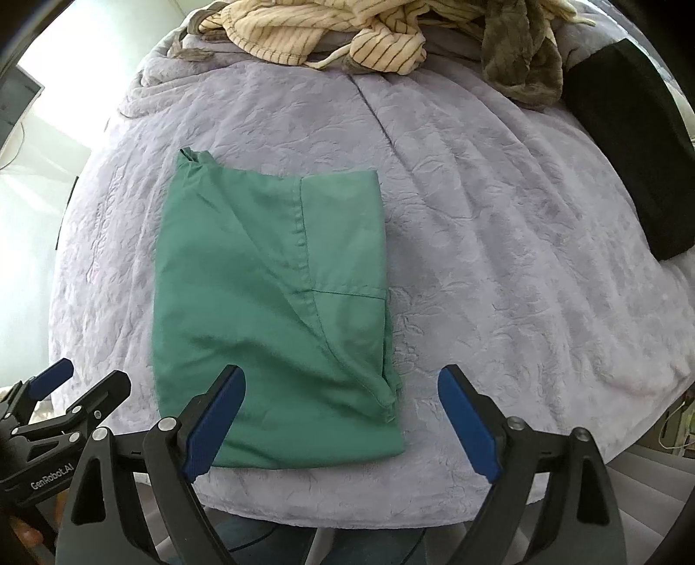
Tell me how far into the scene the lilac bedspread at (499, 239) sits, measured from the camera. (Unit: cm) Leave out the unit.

24.5

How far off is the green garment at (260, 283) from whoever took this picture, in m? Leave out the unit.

0.215

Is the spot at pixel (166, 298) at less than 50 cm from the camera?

Yes

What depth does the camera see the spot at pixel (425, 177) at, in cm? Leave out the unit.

26.4

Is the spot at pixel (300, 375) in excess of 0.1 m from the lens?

Yes

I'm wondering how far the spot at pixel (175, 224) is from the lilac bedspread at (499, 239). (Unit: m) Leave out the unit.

0.336

